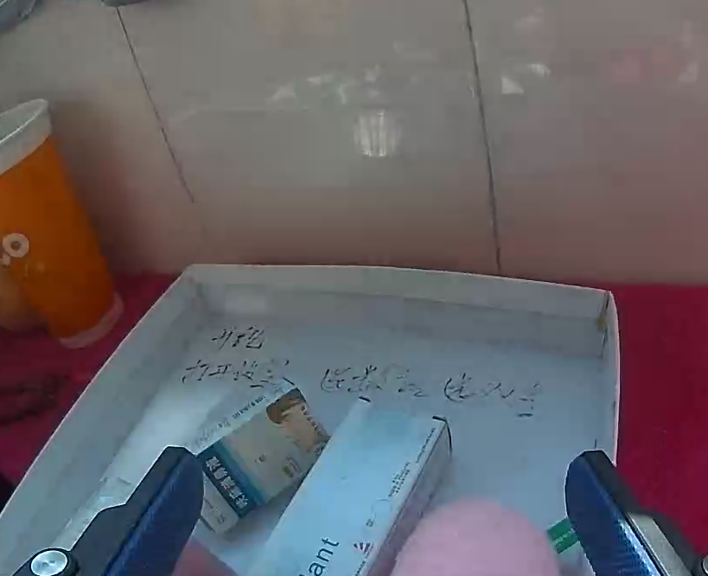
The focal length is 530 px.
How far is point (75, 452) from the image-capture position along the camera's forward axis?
0.808ft

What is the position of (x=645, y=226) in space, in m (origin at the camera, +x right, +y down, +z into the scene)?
(0.158, -0.036, 0.260)

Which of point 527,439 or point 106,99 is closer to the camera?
point 527,439

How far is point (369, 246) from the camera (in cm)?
32.7

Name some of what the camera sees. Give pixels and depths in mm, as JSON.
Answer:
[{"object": "teal box", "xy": [261, 450], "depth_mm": 216}]

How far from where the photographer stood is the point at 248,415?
0.706ft

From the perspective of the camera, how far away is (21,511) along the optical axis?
0.693 ft

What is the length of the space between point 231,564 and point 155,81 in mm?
268

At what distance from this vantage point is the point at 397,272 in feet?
0.888

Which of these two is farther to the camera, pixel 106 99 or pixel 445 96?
pixel 106 99

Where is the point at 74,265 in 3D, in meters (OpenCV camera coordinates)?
(-0.187, -0.018, 0.324)

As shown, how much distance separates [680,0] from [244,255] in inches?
12.02

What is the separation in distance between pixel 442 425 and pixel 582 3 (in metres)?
0.197

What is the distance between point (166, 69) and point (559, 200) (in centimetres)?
23.7

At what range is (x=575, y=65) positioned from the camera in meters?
0.222

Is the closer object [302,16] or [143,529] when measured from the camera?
[143,529]

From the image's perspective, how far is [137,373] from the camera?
28.7 centimetres

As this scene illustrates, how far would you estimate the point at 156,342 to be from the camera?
0.301 metres
